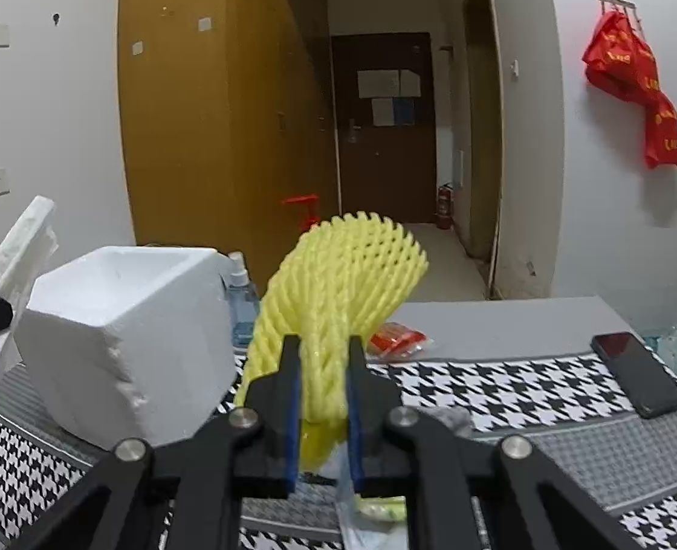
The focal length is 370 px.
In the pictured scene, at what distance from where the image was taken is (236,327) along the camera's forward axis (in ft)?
1.61

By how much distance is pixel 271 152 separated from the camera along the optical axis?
1856 millimetres

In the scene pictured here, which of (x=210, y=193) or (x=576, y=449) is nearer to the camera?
(x=576, y=449)

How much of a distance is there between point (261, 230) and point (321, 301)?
1670 mm

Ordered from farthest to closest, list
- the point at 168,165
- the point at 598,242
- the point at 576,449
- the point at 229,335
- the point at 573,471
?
1. the point at 168,165
2. the point at 598,242
3. the point at 229,335
4. the point at 576,449
5. the point at 573,471

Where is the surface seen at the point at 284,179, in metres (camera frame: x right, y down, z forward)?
(-0.315, -0.559, 2.102)

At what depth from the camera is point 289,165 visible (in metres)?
2.19

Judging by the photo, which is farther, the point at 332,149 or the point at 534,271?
the point at 332,149

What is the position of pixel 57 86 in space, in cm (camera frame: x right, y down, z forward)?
(-109.2, -71.7, 99.2)

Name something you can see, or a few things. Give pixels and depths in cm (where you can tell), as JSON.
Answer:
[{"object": "small spray bottle", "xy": [242, 298], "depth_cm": 47.3}, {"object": "yellow foam fruit net", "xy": [351, 274]}, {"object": "tissue", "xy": [12, 262], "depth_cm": 15.7}, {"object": "foam box", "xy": [127, 323], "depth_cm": 24.0}, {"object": "black phone", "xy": [638, 374]}]

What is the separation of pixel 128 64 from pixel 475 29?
236.6 cm

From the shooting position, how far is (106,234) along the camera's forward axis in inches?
55.69

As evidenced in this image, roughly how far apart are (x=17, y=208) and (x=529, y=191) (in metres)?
2.10

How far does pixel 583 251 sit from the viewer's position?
121.5cm

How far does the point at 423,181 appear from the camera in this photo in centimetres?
378.0

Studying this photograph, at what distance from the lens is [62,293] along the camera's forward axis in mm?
326

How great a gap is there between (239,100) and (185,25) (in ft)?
1.42

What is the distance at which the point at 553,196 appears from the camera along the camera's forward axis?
1.25 m
